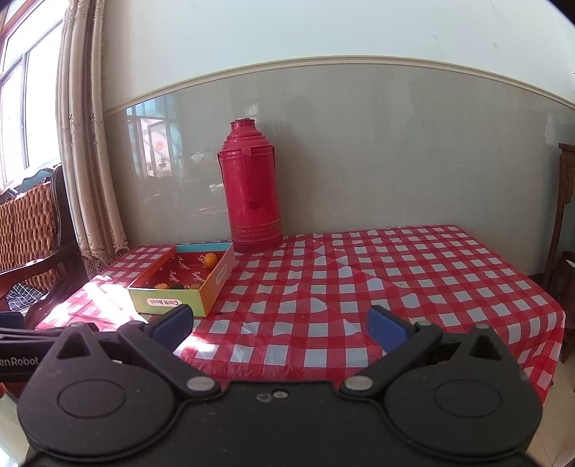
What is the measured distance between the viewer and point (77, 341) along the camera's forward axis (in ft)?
0.219

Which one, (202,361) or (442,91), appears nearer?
(202,361)

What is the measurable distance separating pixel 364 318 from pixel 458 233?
1.676 feet

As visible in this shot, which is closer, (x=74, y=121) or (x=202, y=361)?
(x=202, y=361)

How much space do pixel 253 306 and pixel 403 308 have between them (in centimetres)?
26.4

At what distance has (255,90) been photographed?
2.343 ft

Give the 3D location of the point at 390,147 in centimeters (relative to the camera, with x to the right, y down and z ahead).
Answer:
(33.0, -29.1, 72.5)

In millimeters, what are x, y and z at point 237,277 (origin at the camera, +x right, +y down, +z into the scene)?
(-99, 76, 598)

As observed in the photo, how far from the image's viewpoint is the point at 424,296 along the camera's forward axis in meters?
0.428

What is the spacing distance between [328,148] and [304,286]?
0.442m

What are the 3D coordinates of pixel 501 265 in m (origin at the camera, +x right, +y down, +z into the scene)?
(0.510, 0.050, 0.465)

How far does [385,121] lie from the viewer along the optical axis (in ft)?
2.296

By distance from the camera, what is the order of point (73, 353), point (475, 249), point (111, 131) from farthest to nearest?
point (111, 131), point (475, 249), point (73, 353)

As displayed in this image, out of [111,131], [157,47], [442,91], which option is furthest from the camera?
[111,131]

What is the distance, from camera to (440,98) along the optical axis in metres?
0.644

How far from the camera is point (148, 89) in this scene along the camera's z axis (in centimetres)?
74.4

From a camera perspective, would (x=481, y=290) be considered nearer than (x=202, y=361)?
No

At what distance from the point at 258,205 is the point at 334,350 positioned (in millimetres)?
439

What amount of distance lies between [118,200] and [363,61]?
3.225 feet

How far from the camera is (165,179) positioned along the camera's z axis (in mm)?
837

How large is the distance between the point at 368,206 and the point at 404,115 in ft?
1.020

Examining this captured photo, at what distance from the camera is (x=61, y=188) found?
0.770 metres

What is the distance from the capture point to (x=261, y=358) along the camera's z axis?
34.6 centimetres
